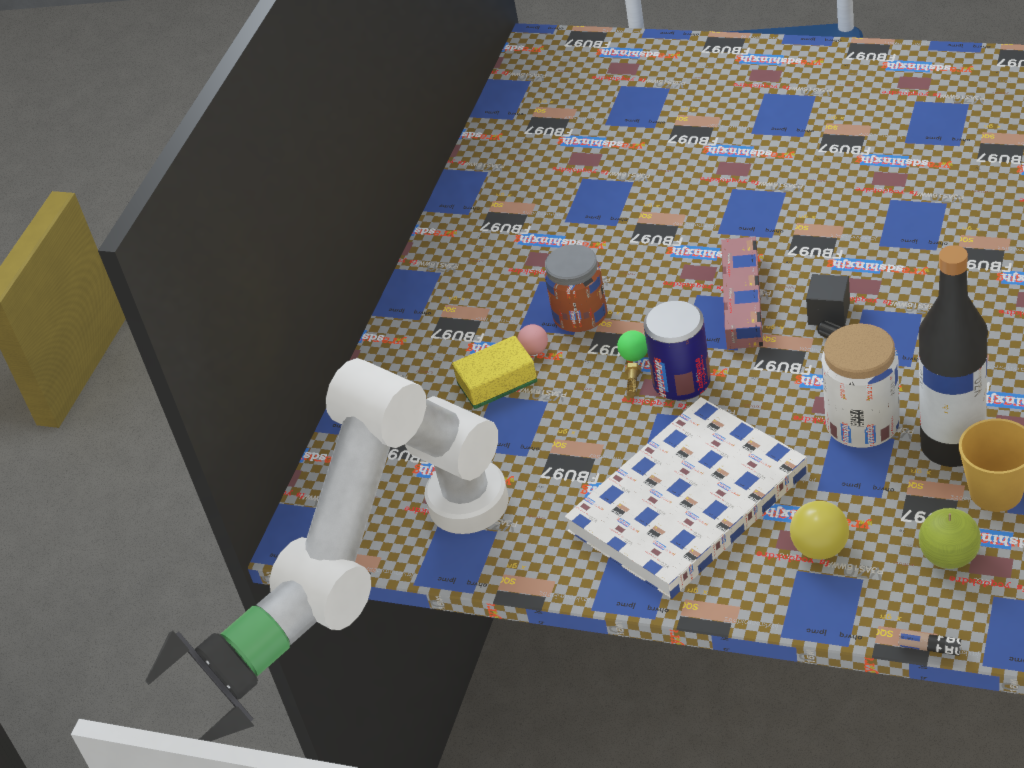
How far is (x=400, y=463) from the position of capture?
2.420m

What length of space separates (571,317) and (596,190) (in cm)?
29.8

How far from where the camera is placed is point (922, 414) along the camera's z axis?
2250 mm

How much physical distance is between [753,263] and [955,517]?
0.524 metres

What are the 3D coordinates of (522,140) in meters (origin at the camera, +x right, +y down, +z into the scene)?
(0.016, -0.360, 2.850)

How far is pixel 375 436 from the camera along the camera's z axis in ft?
6.869

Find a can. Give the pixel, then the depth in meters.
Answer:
(677,350), 2.353 meters

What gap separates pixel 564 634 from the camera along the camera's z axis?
10.547 feet

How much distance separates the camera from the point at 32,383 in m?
3.684

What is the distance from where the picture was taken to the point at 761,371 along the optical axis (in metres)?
2.434

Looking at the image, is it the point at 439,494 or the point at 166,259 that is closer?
the point at 166,259

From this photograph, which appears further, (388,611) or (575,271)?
(388,611)

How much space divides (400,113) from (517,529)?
0.664 metres

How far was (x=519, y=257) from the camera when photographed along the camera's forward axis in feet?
8.739

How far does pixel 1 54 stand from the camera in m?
4.766

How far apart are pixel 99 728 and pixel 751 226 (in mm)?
1133

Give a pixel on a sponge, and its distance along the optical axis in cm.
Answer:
(494, 372), 245.4 cm

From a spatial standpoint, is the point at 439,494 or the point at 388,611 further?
the point at 388,611

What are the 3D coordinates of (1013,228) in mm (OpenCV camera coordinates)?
(662, -205, 2547)
